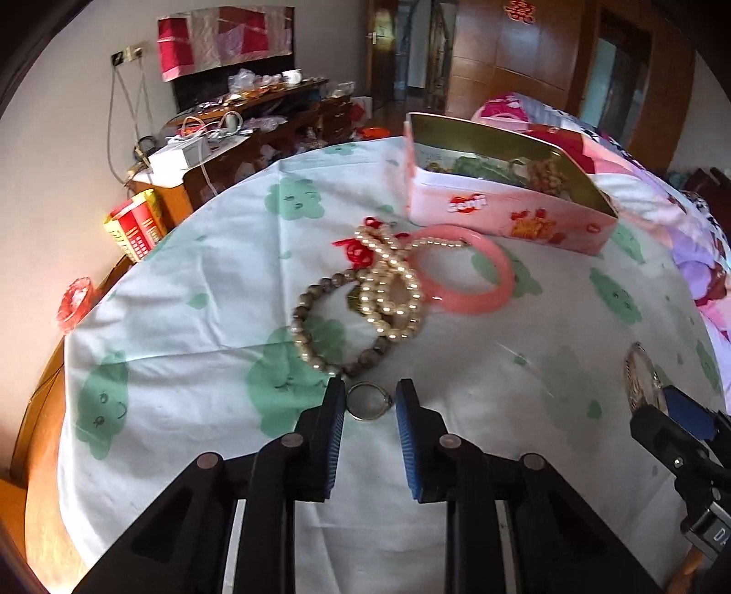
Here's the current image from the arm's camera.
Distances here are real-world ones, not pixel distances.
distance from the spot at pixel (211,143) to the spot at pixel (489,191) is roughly 44 inches
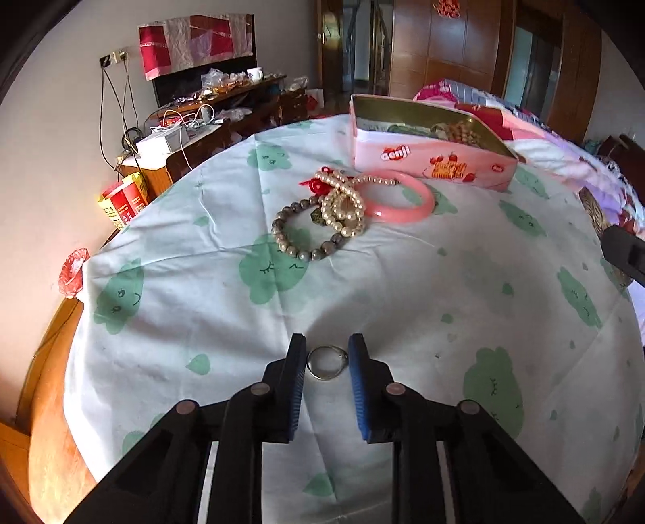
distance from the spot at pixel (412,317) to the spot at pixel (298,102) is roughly 79 inches
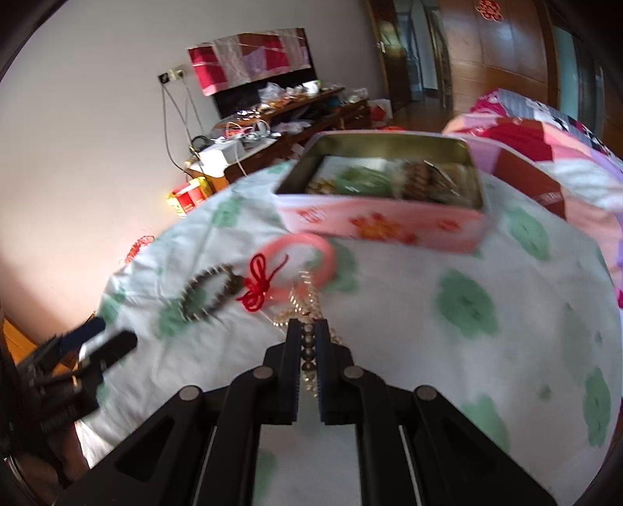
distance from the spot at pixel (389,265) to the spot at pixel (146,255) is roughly 12 inches
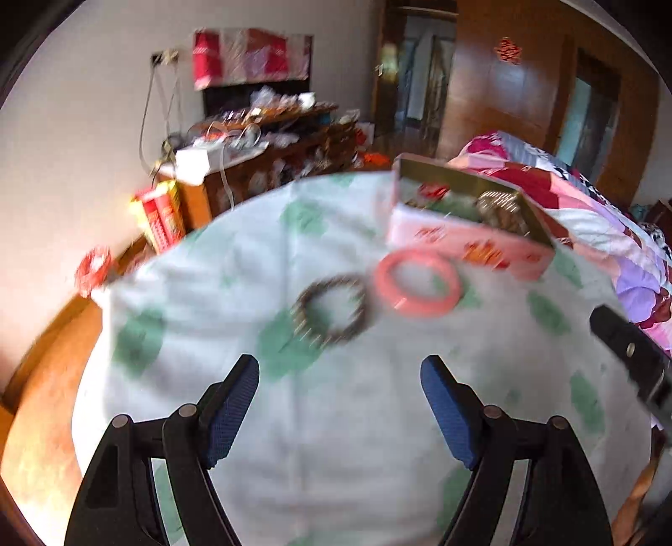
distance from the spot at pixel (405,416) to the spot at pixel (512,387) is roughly 4 inches
